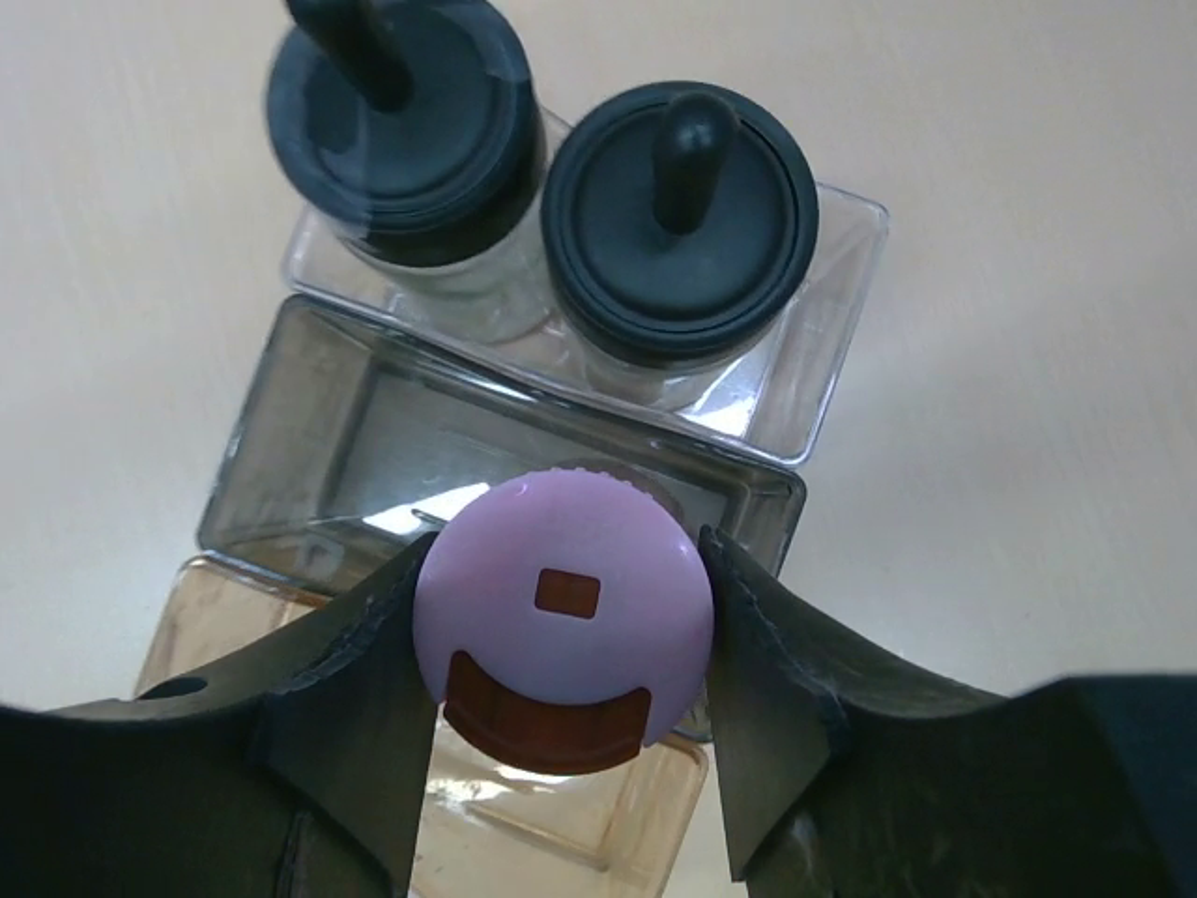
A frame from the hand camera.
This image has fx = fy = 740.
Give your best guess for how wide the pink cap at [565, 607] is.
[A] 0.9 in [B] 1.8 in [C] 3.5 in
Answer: B
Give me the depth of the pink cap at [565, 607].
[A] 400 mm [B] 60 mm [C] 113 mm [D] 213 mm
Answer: C
